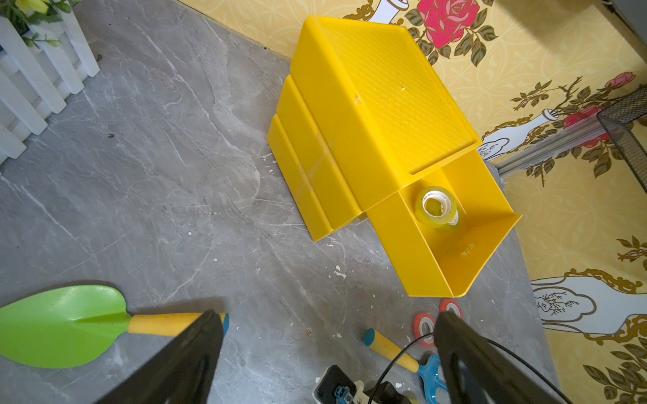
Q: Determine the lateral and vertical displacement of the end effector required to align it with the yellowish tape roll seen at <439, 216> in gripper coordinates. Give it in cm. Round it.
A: You'd move 14cm right and 6cm down.
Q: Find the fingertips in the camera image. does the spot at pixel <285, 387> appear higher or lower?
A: The spot at pixel <285, 387> is lower in the camera image.
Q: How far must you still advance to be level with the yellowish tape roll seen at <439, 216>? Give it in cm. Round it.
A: 18cm.
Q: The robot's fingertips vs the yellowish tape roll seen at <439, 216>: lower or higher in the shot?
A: The robot's fingertips are lower in the shot.
